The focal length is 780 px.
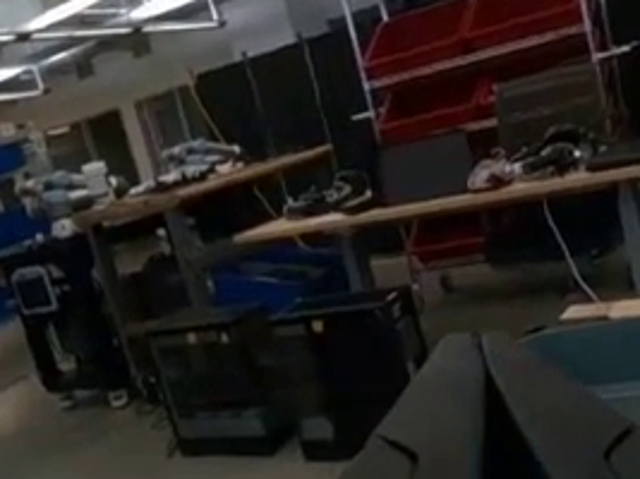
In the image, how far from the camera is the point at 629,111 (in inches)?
135.75

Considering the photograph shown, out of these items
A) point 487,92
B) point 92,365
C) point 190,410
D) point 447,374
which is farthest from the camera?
point 92,365

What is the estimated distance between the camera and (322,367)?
271.2cm

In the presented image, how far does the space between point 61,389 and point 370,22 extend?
2.574 m

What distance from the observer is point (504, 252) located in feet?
10.087

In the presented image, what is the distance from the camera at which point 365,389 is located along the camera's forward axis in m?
2.664

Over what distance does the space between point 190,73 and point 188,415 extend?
259.2cm

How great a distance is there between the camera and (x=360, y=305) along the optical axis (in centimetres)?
262.3

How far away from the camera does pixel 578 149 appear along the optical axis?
2601 mm

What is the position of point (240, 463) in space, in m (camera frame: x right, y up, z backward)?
(-0.289, -0.842, -2.960)

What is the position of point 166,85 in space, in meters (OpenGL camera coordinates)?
(-0.975, 0.998, -5.127)

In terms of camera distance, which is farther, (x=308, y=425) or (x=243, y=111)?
(x=243, y=111)

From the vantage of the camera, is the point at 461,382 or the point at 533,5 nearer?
the point at 461,382

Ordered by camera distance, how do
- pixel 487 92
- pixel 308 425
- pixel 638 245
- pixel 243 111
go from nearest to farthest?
pixel 638 245 < pixel 308 425 < pixel 487 92 < pixel 243 111

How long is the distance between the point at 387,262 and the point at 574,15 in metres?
1.513

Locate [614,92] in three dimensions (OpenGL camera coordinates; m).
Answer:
(1.275, 0.637, -3.239)

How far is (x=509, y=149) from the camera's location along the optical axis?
309.0cm

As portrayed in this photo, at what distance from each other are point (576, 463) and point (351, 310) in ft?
8.416

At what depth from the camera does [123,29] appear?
5.154 metres

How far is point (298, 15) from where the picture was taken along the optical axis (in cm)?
482.6

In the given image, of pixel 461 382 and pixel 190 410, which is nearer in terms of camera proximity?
pixel 461 382

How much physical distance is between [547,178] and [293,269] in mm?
1423

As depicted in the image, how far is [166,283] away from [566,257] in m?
1.997
